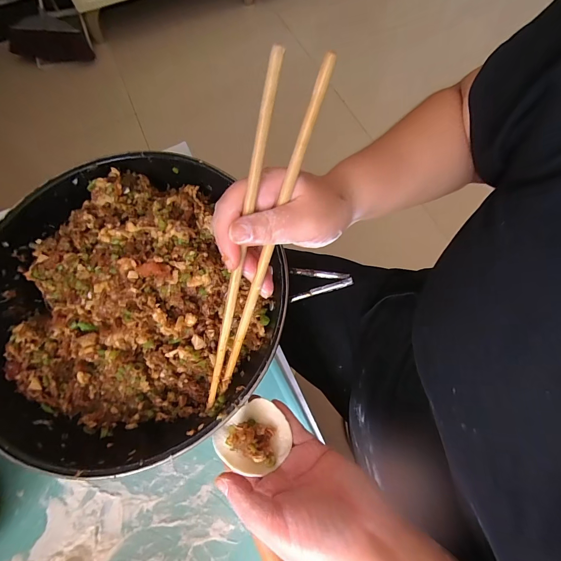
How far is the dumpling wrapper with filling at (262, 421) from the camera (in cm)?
25.9
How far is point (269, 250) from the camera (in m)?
0.223
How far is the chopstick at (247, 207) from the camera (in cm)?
22.2
